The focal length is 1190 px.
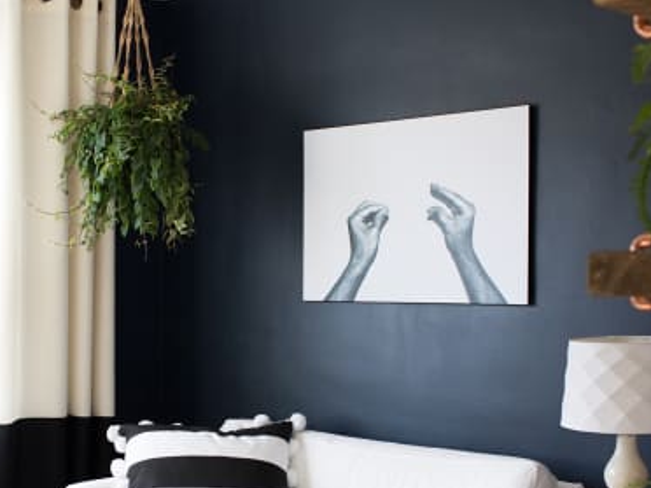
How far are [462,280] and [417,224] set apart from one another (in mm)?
250

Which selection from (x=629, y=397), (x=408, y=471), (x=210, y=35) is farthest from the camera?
(x=210, y=35)

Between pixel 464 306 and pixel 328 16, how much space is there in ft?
3.86

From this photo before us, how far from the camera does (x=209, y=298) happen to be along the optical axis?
15.3 ft

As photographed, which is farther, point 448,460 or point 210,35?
point 210,35

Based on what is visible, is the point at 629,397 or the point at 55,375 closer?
the point at 629,397

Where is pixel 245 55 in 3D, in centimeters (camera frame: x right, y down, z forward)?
(-30, -72, 455)

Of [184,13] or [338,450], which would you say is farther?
[184,13]

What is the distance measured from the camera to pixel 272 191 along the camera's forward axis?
14.6 ft

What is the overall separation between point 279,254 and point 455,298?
0.82m

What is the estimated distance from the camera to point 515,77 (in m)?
3.78

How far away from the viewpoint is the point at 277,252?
14.5 ft

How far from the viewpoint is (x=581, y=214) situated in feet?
11.9

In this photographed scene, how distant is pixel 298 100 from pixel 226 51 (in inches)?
17.0

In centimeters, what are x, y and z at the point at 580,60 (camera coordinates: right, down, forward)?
(75, -54, 364)

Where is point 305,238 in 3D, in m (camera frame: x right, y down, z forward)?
(-0.07, -0.02, 4.30)

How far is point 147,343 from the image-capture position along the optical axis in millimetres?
4787

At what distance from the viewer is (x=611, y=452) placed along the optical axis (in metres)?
3.55

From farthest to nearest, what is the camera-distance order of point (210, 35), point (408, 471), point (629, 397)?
1. point (210, 35)
2. point (408, 471)
3. point (629, 397)

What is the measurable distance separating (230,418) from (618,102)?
6.31 ft

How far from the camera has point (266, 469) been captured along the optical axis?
3.80 metres

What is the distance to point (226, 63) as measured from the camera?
15.1 feet

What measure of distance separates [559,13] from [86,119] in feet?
5.25
